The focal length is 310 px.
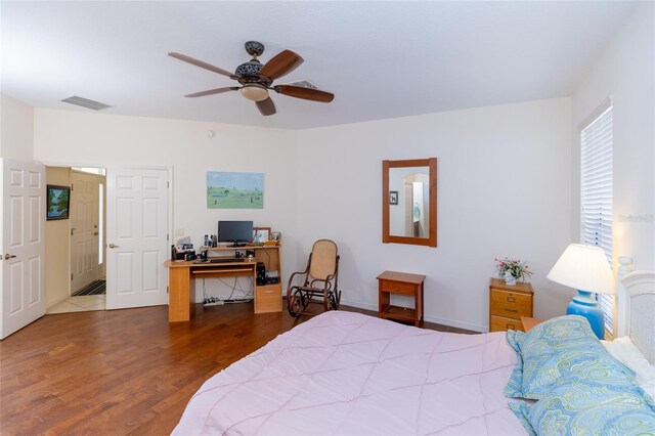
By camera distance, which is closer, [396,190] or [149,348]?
[149,348]

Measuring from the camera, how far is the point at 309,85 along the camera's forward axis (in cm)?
304

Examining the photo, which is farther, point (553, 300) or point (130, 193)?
point (130, 193)

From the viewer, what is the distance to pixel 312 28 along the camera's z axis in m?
2.08

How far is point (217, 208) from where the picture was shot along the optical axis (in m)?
4.70

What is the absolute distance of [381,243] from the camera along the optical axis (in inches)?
171

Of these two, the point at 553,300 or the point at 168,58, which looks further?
the point at 553,300

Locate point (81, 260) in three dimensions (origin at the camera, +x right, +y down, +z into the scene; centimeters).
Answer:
(-421, 73, 529)

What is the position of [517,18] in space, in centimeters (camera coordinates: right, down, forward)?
(119, -125, 194)

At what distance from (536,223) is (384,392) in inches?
115

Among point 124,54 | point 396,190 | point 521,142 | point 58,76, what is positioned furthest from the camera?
point 396,190

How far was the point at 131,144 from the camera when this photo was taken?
4320 millimetres

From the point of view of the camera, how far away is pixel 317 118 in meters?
4.26

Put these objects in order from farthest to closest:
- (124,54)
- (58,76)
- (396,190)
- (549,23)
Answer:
1. (396,190)
2. (58,76)
3. (124,54)
4. (549,23)

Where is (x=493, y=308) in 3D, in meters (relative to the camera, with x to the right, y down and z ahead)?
(1.72, 0.94, 3.21)

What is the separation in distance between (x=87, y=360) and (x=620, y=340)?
414cm

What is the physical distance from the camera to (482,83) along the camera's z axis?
2979mm

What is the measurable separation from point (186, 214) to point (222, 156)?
1020 mm

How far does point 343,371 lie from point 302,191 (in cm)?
355

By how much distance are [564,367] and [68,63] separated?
13.4 feet

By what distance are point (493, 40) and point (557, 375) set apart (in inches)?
84.0

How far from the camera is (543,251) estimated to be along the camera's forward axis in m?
3.41

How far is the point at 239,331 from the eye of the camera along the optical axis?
3.68 metres
